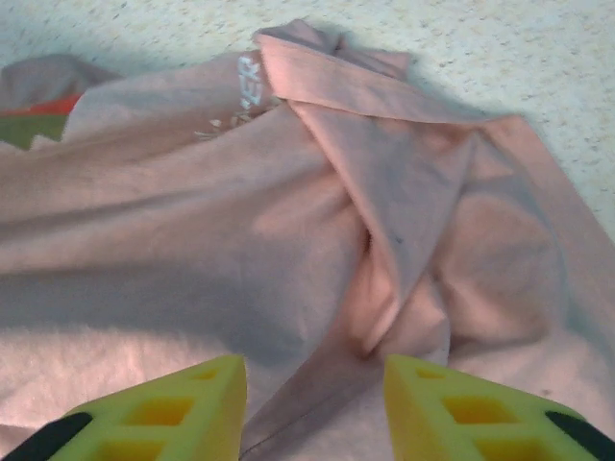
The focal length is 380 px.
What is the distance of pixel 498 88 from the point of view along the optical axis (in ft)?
0.877

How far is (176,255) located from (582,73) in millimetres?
301

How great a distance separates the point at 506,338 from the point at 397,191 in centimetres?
10.7

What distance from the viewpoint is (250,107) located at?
19.7cm

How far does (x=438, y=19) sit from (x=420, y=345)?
23.9 cm

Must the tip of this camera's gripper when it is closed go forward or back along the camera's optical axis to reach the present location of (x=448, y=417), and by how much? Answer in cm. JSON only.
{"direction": "back", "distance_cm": 3.1}

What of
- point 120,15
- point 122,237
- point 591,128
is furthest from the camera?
point 120,15

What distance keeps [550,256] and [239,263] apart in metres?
0.175

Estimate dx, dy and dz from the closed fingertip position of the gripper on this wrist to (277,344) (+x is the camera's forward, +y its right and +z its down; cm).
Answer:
(10.7, -1.8, 2.4)

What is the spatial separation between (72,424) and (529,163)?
11.13 inches

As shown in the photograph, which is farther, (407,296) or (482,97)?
(482,97)

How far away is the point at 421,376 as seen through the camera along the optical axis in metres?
0.078

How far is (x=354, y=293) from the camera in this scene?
22.0 cm

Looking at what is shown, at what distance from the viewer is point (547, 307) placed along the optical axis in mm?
216

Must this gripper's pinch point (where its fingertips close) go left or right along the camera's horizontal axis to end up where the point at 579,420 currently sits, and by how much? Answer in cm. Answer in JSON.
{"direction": "right", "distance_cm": 4.3}

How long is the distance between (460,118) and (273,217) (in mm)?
143

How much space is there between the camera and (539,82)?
0.266m

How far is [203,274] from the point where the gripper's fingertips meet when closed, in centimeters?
12.4

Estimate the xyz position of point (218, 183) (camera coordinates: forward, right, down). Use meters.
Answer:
(0.204, -0.049, -0.027)

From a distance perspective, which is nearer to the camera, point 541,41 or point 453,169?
point 453,169

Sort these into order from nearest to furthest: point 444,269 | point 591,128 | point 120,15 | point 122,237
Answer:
point 122,237
point 444,269
point 591,128
point 120,15

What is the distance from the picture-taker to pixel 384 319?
0.697 ft

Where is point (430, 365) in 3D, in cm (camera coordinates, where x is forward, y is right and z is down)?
(8.2, 2.7, 2.9)

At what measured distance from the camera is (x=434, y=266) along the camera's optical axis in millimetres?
223

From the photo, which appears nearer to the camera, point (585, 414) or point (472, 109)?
point (585, 414)

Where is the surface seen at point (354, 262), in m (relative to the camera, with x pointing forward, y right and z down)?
(0.219, 0.026, 0.016)

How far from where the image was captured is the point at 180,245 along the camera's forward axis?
7.91 inches
